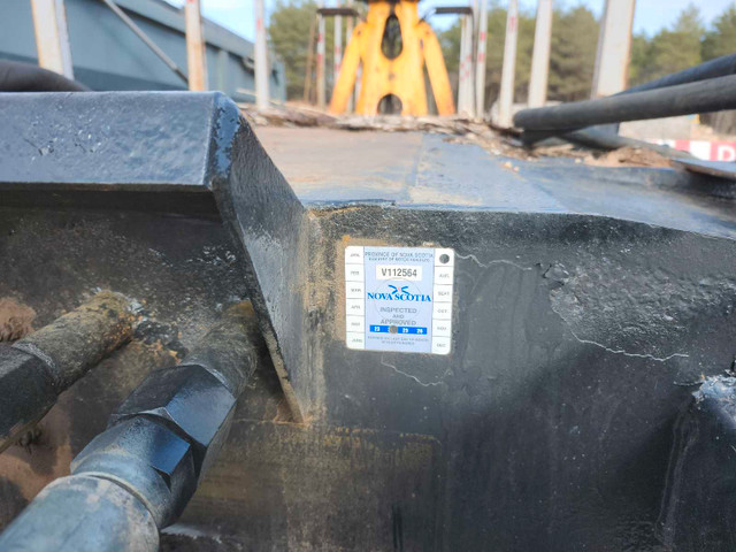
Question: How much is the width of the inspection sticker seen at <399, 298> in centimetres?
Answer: about 10.5 cm

